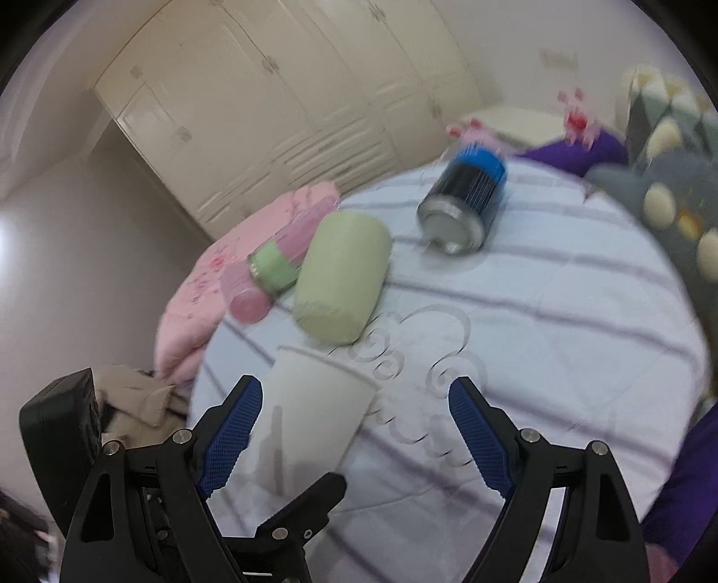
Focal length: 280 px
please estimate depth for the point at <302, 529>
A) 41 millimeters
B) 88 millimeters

B)

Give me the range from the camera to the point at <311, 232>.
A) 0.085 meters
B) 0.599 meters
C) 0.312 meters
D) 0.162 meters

C)

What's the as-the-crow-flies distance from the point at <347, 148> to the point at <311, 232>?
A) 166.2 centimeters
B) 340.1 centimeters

A)

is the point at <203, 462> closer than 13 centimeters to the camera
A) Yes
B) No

A)

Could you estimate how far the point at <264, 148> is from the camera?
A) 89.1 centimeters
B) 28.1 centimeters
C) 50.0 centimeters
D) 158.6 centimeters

D)

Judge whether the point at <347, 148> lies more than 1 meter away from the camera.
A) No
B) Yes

B)

